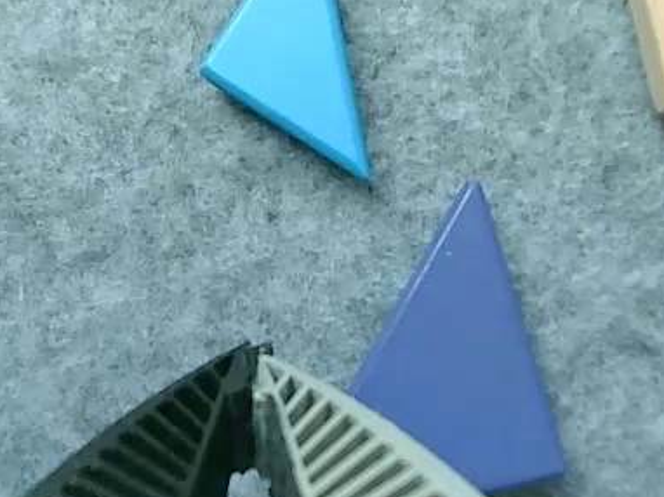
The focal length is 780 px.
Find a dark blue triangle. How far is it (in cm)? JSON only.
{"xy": [459, 348], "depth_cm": 12.0}
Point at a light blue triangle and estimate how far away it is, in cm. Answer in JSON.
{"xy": [294, 44], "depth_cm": 12.8}
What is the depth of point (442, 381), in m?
0.12
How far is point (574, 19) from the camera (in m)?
0.13
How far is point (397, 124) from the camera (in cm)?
13.3
